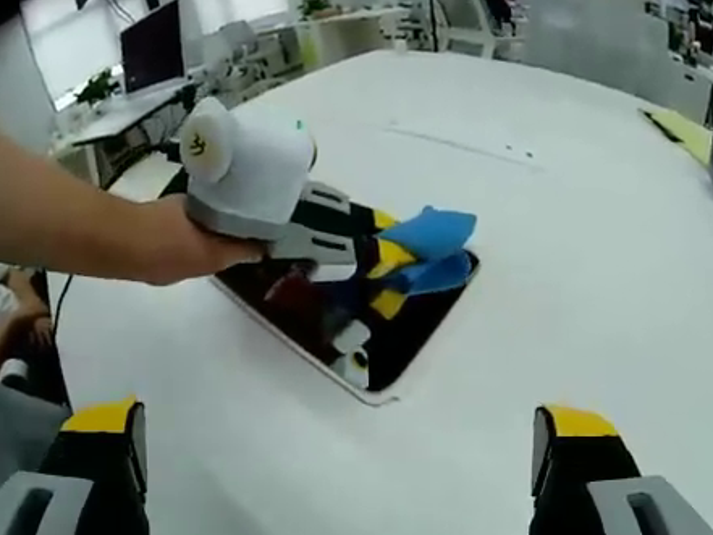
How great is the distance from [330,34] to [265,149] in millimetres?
4542

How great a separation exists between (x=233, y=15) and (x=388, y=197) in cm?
509.3

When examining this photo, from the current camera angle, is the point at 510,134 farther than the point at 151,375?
Yes

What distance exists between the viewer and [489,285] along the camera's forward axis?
0.903 feet

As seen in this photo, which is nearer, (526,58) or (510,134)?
(510,134)

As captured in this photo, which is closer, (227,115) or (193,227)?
(227,115)

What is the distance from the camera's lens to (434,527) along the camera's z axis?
0.153m

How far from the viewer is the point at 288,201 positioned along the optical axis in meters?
0.186

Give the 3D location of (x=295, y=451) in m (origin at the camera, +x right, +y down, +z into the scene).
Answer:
(-0.038, 0.122, 0.199)

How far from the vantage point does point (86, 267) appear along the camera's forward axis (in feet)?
0.535

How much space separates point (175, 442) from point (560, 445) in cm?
24.6

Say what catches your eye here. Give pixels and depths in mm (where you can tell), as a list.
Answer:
- blue cloth (430,236): 269 mm
- mirror (345,322)

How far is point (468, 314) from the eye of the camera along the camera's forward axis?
0.259 m

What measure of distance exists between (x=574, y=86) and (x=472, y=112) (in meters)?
0.417

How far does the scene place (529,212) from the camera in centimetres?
33.4

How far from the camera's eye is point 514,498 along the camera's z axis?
0.510 ft

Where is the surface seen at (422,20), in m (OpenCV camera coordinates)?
(1.025, -3.443, 3.805)

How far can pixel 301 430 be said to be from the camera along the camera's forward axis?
209 mm
